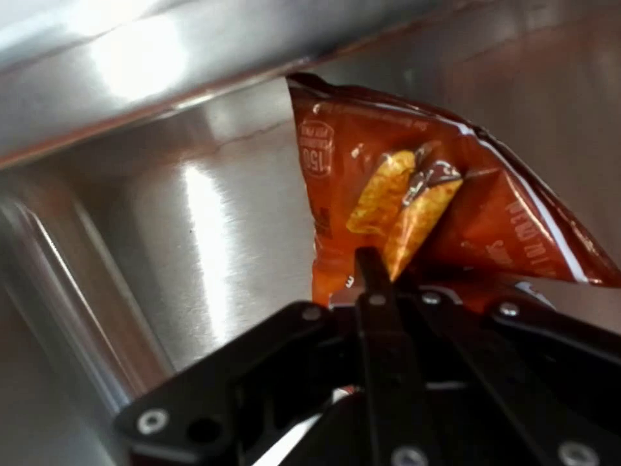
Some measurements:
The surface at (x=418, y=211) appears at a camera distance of 5.9 inches.
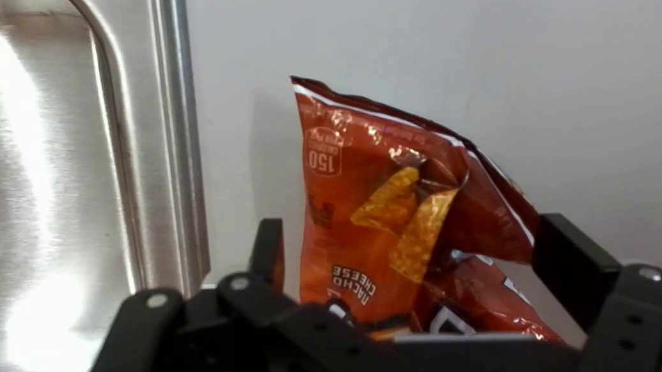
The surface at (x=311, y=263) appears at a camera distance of 8.4 inches.
